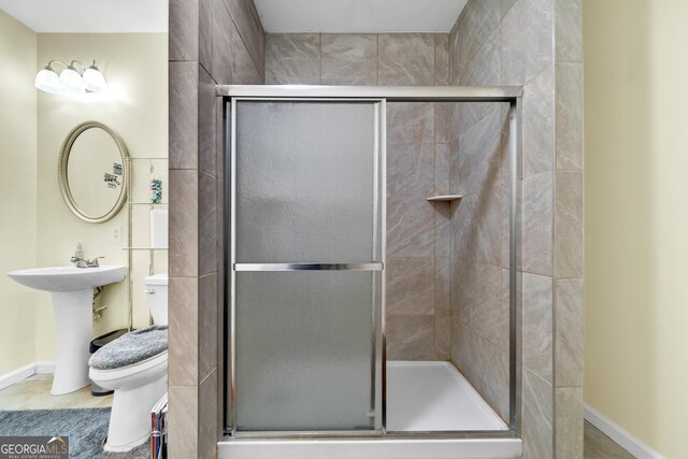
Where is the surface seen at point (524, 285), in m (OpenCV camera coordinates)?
(0.80, 0.25, 1.40)

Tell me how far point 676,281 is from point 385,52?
7.03ft

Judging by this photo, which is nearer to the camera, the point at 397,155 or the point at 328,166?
the point at 328,166

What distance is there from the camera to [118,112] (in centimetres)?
211

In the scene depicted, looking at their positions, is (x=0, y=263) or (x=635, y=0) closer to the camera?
(x=635, y=0)

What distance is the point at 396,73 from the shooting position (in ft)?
7.72

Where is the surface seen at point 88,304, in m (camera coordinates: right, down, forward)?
(-1.71, 0.50, 2.11)

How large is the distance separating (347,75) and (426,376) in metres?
2.27

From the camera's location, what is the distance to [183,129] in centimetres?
119

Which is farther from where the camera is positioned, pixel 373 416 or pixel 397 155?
pixel 397 155

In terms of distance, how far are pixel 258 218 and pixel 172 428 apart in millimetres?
888

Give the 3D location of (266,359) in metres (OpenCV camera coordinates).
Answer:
(-0.35, 0.59, 1.42)

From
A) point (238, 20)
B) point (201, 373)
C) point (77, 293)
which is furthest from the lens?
point (77, 293)

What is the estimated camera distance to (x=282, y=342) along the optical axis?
1.42 meters

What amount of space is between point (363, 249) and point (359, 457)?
36.6 inches

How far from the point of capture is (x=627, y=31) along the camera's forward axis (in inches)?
57.7

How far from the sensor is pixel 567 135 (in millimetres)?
1240

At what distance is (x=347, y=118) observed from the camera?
1.43 m

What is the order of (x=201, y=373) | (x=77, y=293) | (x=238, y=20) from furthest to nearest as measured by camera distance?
(x=77, y=293)
(x=238, y=20)
(x=201, y=373)

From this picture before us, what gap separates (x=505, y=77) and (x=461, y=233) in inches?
40.0

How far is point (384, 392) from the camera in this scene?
144cm

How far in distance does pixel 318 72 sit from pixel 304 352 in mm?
1965

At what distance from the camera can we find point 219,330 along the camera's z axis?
1381mm
